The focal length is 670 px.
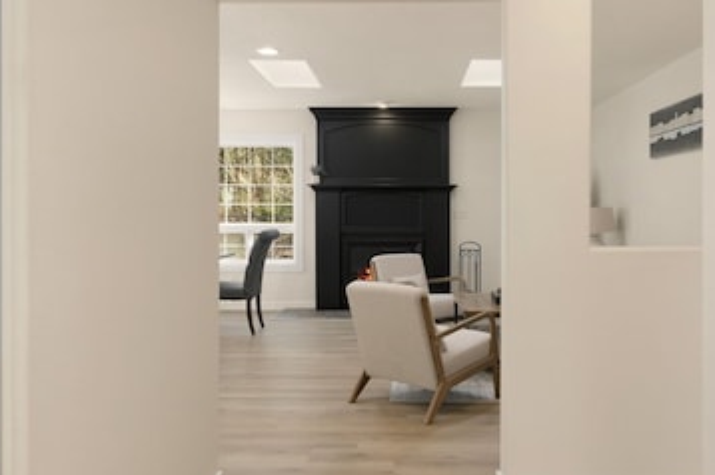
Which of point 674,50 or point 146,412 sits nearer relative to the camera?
point 146,412

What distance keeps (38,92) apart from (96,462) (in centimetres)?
96

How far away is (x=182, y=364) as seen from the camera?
2531 mm

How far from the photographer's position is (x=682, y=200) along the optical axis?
527 cm

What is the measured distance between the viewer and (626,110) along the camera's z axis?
6271 mm

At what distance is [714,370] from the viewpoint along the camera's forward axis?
1.24 meters

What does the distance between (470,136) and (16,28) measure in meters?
7.26

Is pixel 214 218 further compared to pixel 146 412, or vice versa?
pixel 214 218

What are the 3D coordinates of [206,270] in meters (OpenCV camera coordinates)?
(-0.61, 0.13, 2.82)

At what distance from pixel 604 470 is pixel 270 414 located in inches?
82.9

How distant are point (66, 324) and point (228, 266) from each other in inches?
273

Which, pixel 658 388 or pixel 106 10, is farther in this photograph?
pixel 658 388

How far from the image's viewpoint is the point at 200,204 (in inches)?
108

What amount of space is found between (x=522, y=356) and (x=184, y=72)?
1.72 meters

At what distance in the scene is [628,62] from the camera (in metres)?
5.04

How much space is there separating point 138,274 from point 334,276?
20.6 ft

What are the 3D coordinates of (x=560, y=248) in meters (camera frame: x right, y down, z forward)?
(0.84, 0.04, 2.68)

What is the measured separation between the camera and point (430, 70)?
6.14 m

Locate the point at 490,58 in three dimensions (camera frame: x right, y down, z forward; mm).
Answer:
(1166, -1560, 5673)

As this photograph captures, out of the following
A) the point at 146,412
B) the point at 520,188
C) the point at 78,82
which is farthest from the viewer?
the point at 520,188

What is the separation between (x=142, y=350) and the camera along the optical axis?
2153mm

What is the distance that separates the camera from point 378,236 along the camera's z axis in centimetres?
837

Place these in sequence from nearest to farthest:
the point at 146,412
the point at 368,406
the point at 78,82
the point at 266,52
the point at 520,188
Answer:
the point at 78,82, the point at 146,412, the point at 520,188, the point at 368,406, the point at 266,52
